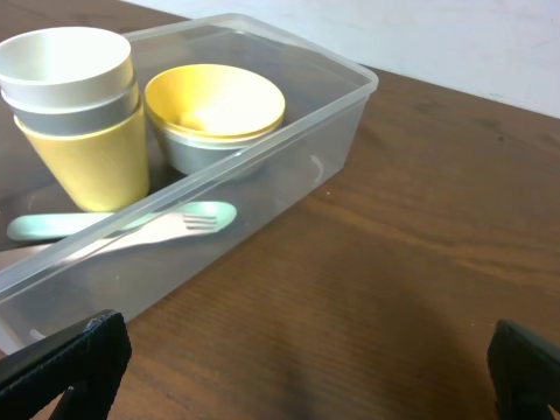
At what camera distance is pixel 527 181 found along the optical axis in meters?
0.396

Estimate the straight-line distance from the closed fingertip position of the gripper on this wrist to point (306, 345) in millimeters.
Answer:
157

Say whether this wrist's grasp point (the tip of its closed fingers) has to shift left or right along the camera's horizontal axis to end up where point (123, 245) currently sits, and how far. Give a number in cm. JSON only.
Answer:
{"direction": "left", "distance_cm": 7.8}

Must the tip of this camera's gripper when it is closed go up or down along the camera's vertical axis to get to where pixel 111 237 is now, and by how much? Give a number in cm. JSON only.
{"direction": "up", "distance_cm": 2.3}

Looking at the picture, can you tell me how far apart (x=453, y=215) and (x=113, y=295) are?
0.288 metres

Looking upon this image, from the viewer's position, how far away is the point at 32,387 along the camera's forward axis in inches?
2.79

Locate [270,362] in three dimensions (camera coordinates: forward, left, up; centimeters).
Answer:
(23.3, 0.6, -9.4)

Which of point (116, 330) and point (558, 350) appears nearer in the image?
point (558, 350)

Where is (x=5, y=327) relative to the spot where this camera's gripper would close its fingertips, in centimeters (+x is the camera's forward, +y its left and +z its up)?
(6.9, 12.0, -1.4)

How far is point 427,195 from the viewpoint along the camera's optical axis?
0.361 metres

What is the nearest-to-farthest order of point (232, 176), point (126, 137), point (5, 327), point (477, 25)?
point (5, 327)
point (232, 176)
point (126, 137)
point (477, 25)

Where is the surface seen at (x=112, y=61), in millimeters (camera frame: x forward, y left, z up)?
(228, 98, 88)

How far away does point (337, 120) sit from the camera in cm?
29.2

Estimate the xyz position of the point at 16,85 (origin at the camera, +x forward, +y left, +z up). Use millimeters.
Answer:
(200, 134, 63)

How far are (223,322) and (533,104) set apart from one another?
0.531 m

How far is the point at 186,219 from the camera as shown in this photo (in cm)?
21.4

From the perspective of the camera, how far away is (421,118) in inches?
18.51

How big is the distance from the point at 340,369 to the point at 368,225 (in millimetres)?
132

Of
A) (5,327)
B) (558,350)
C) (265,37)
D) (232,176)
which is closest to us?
(558,350)

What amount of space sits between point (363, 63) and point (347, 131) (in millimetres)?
305

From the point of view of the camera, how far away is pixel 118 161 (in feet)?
0.835

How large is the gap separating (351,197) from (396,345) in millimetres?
144

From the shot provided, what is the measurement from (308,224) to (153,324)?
0.142 m

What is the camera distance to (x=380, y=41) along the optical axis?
54.5cm

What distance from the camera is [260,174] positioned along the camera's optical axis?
0.249 meters

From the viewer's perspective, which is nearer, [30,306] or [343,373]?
[30,306]

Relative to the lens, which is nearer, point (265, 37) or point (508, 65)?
point (265, 37)
